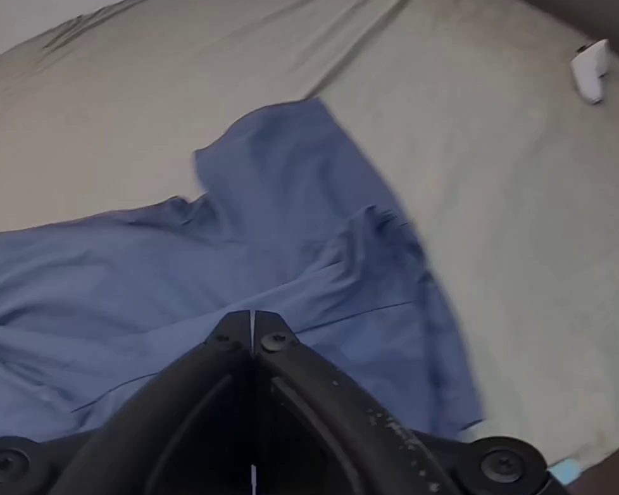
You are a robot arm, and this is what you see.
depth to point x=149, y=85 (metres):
0.52
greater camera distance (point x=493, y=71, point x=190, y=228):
point x=493, y=71
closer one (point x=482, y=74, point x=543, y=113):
point x=543, y=113
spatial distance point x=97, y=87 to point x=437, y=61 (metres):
0.62
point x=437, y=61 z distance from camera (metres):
0.45
